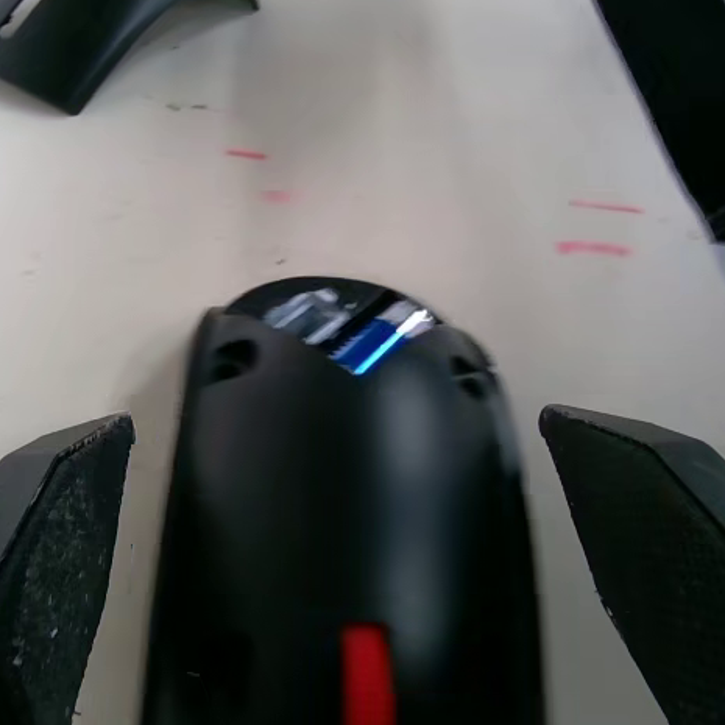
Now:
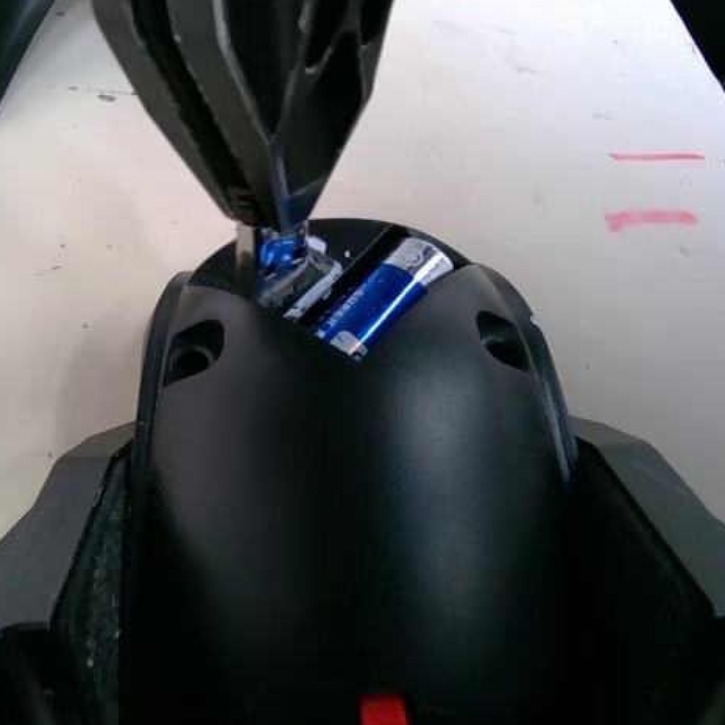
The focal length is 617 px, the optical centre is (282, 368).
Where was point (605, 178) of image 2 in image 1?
[562, 216]
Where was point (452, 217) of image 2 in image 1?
[434, 227]
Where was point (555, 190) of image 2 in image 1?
[520, 219]
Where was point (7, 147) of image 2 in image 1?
[91, 130]
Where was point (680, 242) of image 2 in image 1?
[614, 269]
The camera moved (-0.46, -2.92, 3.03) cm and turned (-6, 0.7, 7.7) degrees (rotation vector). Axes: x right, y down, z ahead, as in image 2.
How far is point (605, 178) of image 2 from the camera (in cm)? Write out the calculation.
Match in image 1: (562, 216)
Lens distortion: small
Corrected for the turn = (562, 216) rotated by (6, -0.7, -7.7) degrees = (535, 109)
Disparity in x = 535 - 605 = -70 px
Pixels from centre = 535 - 282 = 253 px
Depth = (focal length * move right - pixels from centre * move ahead) / disparity = (617 * (-0.46) - 253 * 3.03) / (-70) = (-283.82 - 766.59) / (-70) = -1050.41 / (-70) = 15.0 cm
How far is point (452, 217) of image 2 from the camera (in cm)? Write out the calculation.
Match in image 1: (434, 227)
Lens distortion: small
Corrected for the turn = (434, 227) rotated by (6, -0.7, -7.7) degrees = (406, 138)
Disparity in y = 138 - 217 = -79 px
Pixels from centre = 138 - 368 = -230 px
Depth = (focal length * move down - pixels from centre * move ahead) / disparity = (617 * (-2.92) - (-230) * 3.03) / (-79) = (-1801.64 - (-696.9)) / (-79) = -1104.74 / (-79) = 14.0 cm
